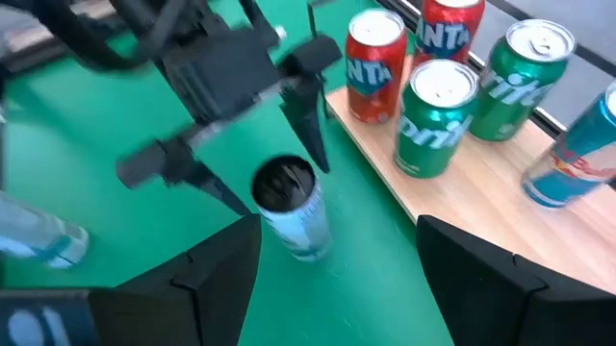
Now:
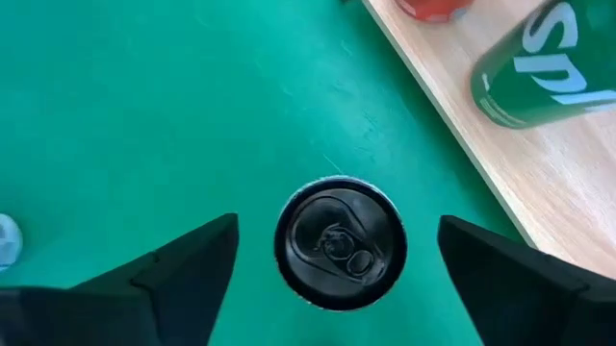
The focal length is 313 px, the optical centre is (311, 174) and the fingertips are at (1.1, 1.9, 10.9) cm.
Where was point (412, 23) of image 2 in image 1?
[361, 124]
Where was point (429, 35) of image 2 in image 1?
[371, 131]
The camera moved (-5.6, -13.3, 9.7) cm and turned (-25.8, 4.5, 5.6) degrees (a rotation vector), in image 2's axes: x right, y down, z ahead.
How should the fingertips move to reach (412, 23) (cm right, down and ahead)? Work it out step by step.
Same point in image 1: (361, 124)
Lens distortion: small
Corrected for the turn = (361, 124) rotated by (25.8, -4.5, -5.6) degrees = (329, -47)
Parallax in x = 329 − 412 = -83 px
Pixels from centre = 329 − 311 = 18 px
Depth = (focal length × move right − pixels from centre × move ahead) ÷ parallax = (313 × (-5.6) − 18 × 9.7) ÷ (-83) = (-1752.8 − 174.6) ÷ (-83) = -1927.4 ÷ (-83) = 23.2 cm
Right of the camera ≈ 7.5 cm
Down from the camera ≈ -11.3 cm
From the fingertips = (right, down, depth) − fingertips = (7.5, -11.3, 23.2) − (1.1, 1.9, 10.9) = (6.4, -13.2, 12.3) cm
Between the fingers? no
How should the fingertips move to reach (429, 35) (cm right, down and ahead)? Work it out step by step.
Same point in image 1: (371, 131)
Lens distortion: small
Corrected for the turn = (371, 131) rotated by (25.8, -4.5, -5.6) degrees = (341, -38)
Parallax in x = 341 − 429 = -88 px
Pixels from centre = 341 − 311 = 30 px
Depth = (focal length × move right − pixels from centre × move ahead) ÷ parallax = (313 × (-5.6) − 30 × 9.7) ÷ (-88) = (-1752.8 − 291) ÷ (-88) = -2043.8 ÷ (-88) = 23.2 cm
Right of the camera ≈ 8.9 cm
Down from the camera ≈ -10.5 cm
From the fingertips = (right, down, depth) − fingertips = (8.9, -10.5, 23.2) − (1.1, 1.9, 10.9) = (7.8, -12.4, 12.3) cm
Between the fingers? no
